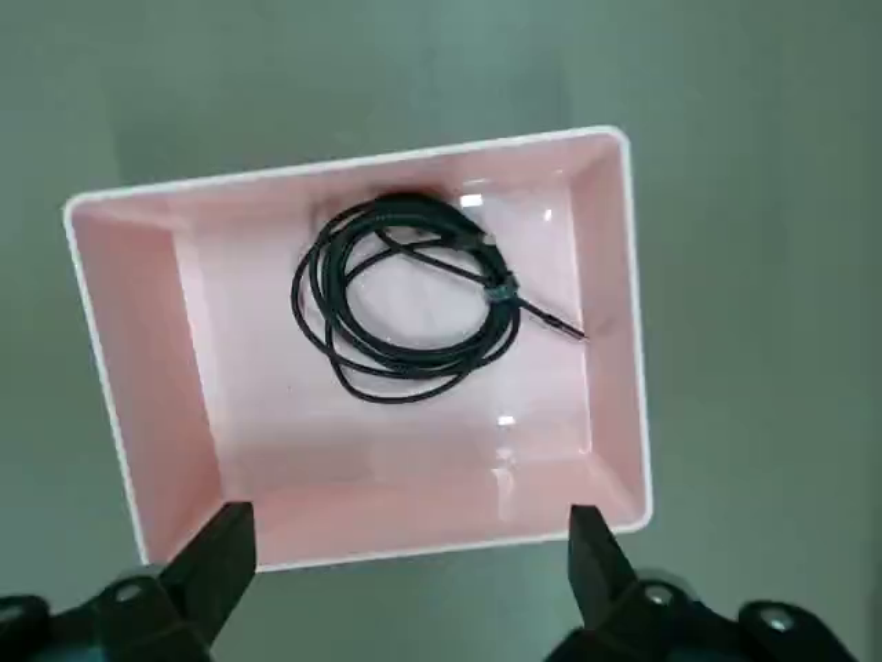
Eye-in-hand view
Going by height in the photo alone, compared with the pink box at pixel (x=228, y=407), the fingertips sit lower.
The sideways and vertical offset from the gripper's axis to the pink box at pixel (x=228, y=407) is 17 centimetres to the left and 4 centimetres down.
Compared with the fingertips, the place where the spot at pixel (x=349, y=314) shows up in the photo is higher.
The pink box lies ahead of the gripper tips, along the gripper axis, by 26 centimetres.
